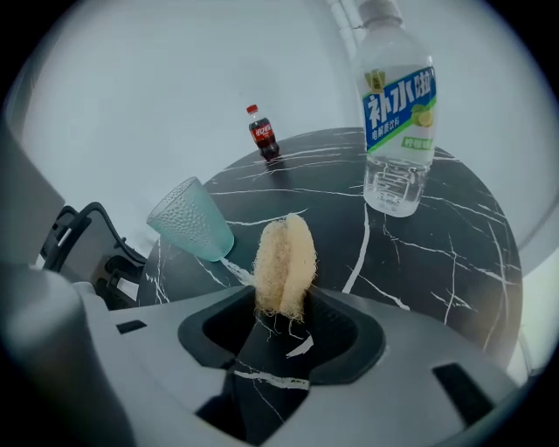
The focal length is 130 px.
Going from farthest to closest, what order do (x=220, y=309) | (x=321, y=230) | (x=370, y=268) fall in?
1. (x=321, y=230)
2. (x=370, y=268)
3. (x=220, y=309)

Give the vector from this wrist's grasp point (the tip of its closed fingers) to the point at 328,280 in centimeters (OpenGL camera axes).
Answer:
(5.0, 0.2, -0.1)

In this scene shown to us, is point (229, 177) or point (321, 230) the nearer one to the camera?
point (321, 230)

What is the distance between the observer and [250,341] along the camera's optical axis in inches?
3.57

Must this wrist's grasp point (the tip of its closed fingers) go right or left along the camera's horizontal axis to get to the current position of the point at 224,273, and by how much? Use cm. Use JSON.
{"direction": "left", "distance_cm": 6.4}

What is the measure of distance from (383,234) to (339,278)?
0.217 ft

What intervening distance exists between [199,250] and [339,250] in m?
0.159

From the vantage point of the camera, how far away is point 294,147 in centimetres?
38.8

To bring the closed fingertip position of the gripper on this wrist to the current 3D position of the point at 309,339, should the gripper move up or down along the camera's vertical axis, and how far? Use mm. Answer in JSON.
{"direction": "down", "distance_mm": 37}

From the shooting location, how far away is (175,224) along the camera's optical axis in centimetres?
11.1

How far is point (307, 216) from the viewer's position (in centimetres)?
17.1

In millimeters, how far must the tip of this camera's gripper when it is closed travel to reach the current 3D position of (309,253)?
42

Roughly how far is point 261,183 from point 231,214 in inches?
3.84

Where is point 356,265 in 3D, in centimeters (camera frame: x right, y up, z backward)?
(6.9, -3.9, -10.7)

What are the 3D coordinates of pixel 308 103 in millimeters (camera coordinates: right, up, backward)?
(152, 643, -560)

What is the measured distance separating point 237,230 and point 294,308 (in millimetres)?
144

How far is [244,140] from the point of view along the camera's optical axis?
633mm

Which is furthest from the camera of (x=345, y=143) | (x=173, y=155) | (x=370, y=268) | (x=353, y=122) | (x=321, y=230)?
(x=353, y=122)

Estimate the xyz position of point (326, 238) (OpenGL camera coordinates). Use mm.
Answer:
(50, -17, -138)

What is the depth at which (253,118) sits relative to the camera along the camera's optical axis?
301mm

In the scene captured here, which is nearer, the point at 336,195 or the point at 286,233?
the point at 286,233

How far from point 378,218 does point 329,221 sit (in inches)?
2.24

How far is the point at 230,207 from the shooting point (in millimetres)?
263

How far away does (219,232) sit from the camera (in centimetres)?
15.7

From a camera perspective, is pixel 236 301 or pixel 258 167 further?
pixel 258 167

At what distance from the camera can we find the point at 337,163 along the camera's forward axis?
236 mm

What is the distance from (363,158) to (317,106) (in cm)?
62.2
